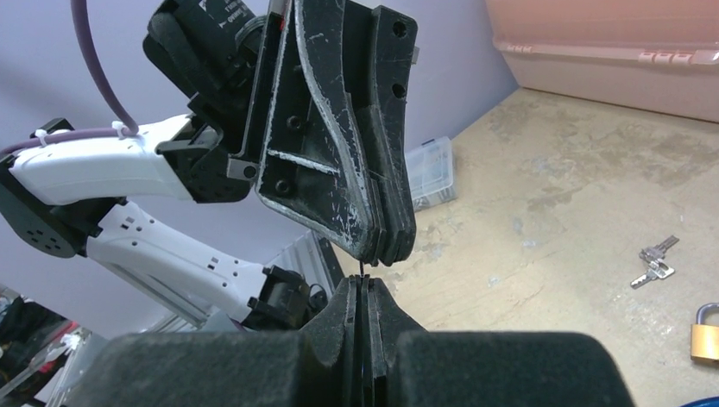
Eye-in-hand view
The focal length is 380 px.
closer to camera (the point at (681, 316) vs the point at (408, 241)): the point at (408, 241)
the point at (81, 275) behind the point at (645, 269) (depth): 41.7 centimeters
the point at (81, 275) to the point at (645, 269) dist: 98.7 centimeters
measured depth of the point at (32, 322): 139.2 centimeters
